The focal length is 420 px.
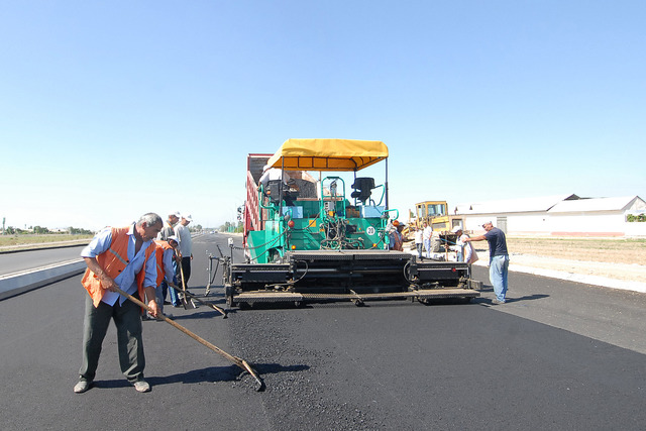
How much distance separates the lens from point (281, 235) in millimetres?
7945

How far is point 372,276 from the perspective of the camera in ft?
25.3

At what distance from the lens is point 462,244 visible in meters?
9.42

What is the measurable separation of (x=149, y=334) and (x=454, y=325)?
4236 mm

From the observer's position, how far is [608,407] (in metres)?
3.26

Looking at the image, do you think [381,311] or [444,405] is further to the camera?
[381,311]

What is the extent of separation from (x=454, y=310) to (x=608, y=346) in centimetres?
242

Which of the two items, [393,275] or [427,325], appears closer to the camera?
[427,325]

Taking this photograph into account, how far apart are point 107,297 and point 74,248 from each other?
34455 mm

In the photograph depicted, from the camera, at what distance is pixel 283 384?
3.77 metres

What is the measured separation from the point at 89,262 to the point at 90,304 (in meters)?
0.43

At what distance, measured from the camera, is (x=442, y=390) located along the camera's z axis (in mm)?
3605

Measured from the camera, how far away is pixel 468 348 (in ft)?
15.8

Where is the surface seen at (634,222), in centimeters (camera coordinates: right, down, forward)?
(2801, 64, 3734)

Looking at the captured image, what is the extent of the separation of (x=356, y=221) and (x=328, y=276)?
57.8 inches

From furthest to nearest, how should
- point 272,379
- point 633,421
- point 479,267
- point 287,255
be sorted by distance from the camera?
point 479,267 → point 287,255 → point 272,379 → point 633,421

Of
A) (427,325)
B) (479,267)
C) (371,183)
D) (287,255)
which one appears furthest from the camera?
(479,267)

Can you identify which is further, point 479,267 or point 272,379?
point 479,267

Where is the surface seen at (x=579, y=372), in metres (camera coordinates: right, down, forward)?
(2.49, 1.53, 4.03)

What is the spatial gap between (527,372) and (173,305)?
19.5 ft

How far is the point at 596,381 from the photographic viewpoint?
12.5ft

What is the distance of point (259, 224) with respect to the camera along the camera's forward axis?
1006cm

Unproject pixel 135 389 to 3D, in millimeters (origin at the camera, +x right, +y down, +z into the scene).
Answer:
(-1653, 1533, 3666)
